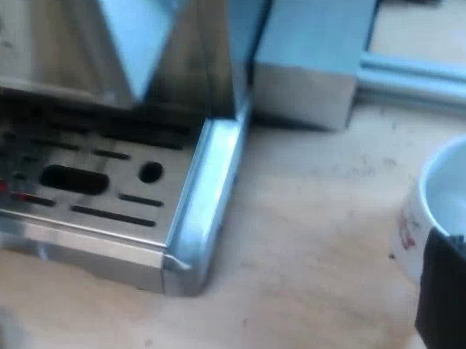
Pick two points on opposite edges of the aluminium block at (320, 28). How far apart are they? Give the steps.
Real size ≈ 7.9 cm
Edge pixels: (269, 15), (367, 40)
Size in pixels = √((367 − 269)² + (40 − 15)²) = 101 px
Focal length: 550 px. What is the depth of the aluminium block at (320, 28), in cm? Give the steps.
Distance from the camera = focal length × real size ÷ size in pixels = 550 × 7.9 ÷ 101 = 43.0 cm
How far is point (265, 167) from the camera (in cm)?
46.4
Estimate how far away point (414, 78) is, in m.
0.453
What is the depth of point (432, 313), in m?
0.099
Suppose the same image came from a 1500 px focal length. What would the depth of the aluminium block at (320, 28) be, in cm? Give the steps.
Distance from the camera = focal length × real size ÷ size in pixels = 1500 × 7.9 ÷ 101 = 117.3 cm
